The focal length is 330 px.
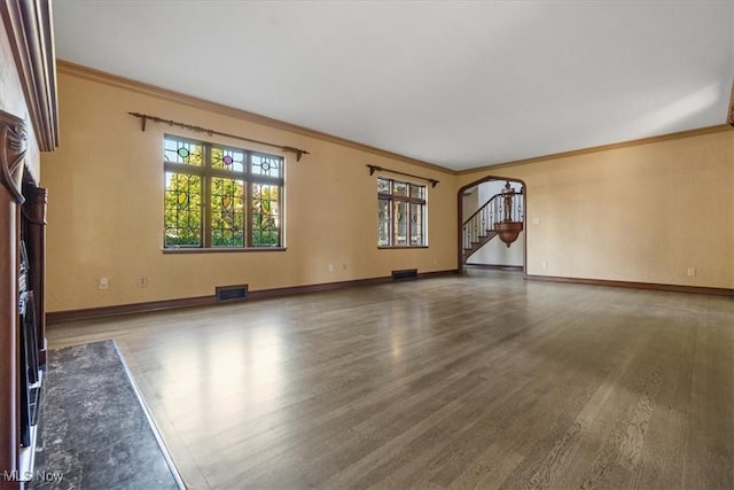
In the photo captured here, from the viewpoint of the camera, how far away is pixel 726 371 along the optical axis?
7.45 feet

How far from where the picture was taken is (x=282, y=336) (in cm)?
310

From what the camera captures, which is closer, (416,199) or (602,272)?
(602,272)

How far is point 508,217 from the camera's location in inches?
351

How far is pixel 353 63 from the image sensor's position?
3566mm

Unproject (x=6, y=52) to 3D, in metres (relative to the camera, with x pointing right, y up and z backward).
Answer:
(-1.29, 0.69, -1.19)

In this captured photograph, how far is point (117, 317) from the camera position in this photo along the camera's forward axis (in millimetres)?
3773

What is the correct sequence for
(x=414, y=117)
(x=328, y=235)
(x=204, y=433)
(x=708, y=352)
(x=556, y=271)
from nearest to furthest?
(x=204, y=433) → (x=708, y=352) → (x=414, y=117) → (x=328, y=235) → (x=556, y=271)

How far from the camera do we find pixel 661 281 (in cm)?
605

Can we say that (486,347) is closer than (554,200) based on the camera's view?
Yes

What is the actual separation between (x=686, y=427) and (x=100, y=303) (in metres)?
5.09

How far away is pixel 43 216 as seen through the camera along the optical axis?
214 centimetres

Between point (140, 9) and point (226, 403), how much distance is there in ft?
10.3

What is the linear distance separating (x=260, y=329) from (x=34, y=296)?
168 centimetres

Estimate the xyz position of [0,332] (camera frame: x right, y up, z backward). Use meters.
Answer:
(-1.00, -0.24, -0.91)

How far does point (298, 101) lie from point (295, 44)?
137cm

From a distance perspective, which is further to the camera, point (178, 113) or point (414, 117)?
point (414, 117)

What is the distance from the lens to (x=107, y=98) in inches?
152

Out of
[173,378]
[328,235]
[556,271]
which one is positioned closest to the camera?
[173,378]

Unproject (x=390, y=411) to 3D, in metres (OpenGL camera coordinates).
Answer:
(0.12, -0.87, -1.75)

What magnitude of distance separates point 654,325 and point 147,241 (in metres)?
5.86

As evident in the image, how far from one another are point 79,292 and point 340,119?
405cm

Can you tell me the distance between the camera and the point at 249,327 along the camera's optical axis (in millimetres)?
3414
